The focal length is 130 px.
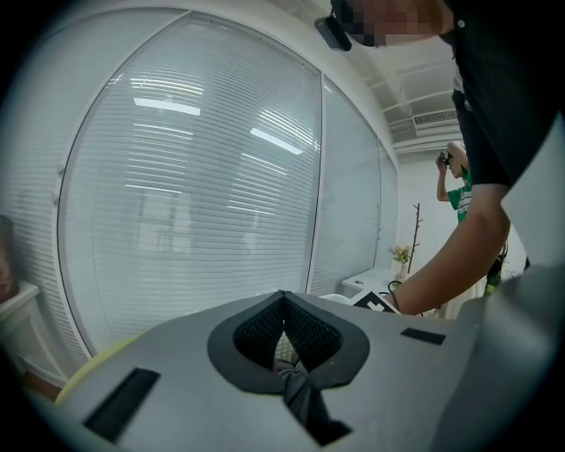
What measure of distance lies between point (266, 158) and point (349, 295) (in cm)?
97.4

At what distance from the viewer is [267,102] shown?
502 mm

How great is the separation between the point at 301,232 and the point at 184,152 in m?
0.60

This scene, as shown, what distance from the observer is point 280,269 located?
60.5cm

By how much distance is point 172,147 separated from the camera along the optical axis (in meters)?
0.33

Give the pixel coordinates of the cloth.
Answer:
(298,388)

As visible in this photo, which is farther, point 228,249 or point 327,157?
point 327,157

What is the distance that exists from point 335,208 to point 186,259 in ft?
2.66

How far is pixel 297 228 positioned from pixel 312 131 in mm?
567

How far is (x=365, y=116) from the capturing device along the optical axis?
111.7 cm

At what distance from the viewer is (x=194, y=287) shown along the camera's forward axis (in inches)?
16.01

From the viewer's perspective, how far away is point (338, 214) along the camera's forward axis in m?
0.82

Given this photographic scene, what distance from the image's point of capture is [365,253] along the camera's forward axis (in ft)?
3.67

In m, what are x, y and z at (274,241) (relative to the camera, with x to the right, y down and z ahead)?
(-0.032, 0.067, 0.581)

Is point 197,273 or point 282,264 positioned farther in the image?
point 282,264

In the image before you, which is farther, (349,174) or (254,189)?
(349,174)

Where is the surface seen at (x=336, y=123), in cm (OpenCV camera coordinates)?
(40.4, -76.7, 80.2)

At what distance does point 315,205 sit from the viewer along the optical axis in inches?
27.40
